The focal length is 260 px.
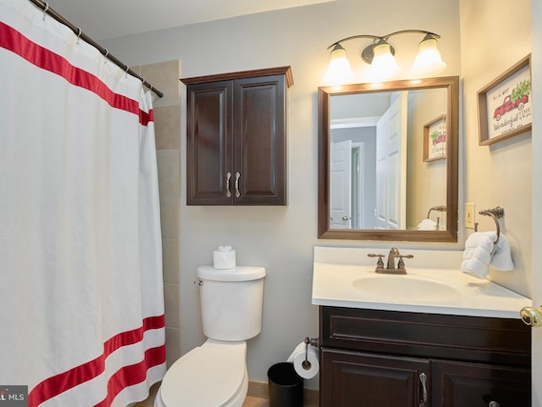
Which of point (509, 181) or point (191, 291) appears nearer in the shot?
point (509, 181)

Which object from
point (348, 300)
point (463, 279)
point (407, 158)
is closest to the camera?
point (348, 300)

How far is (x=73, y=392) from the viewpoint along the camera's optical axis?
3.42 ft

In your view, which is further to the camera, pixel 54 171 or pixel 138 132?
pixel 138 132

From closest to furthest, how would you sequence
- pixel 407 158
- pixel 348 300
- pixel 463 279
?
pixel 348 300, pixel 463 279, pixel 407 158

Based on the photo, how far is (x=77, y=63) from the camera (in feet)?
3.67

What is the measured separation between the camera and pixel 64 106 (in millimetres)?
1036

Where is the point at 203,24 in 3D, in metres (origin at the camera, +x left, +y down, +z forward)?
(0.43, -1.15, 1.69)

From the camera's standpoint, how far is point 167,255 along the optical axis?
173cm

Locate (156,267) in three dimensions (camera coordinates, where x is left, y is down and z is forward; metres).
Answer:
(0.66, 0.37, 1.52)

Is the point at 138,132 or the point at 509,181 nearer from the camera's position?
the point at 509,181

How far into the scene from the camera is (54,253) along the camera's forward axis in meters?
1.00

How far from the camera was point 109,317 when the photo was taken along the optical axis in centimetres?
126

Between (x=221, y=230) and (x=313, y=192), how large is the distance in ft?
2.05

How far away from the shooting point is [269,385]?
1463 mm

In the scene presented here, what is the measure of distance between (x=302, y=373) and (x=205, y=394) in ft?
1.35

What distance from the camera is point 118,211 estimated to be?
4.28 ft

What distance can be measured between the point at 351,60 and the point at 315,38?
25cm

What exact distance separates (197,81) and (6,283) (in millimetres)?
1248

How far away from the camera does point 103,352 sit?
3.80 feet

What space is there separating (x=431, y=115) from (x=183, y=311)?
74.5 inches

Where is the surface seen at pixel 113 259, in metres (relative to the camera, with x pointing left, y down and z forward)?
(0.78, 0.28, 1.29)

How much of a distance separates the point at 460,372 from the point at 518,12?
4.36 feet
